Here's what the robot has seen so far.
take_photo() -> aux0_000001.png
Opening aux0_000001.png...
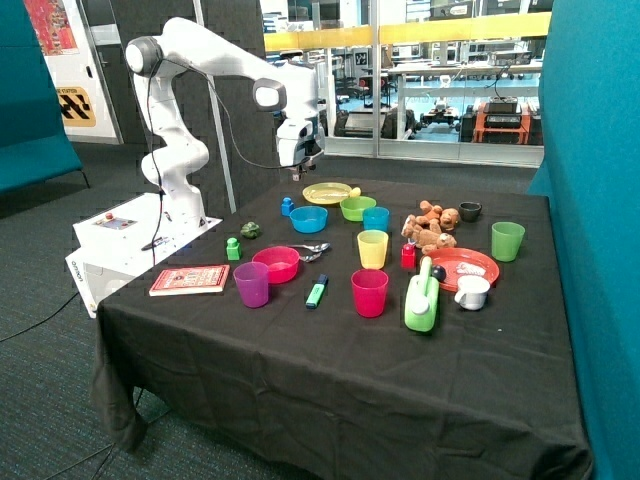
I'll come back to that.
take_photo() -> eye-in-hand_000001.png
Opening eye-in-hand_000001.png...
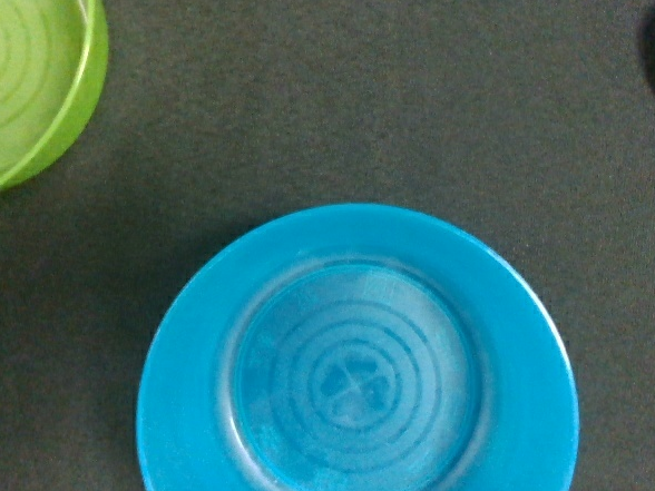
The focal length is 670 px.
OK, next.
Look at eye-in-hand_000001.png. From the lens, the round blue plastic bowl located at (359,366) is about 23.1 centimeters away.
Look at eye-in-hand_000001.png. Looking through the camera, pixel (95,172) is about 23.4 centimeters away.
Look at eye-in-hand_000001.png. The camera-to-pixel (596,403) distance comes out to 23.1 centimeters.
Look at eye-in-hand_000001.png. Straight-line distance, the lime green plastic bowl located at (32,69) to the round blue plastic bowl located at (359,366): 15.0 centimeters.
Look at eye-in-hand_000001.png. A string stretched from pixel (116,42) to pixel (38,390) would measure 12.2 centimeters.
